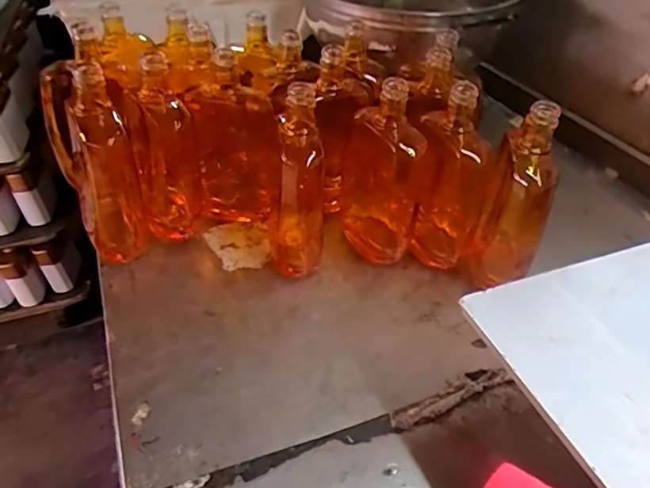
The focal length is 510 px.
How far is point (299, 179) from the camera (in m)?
0.48
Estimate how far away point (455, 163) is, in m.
0.50
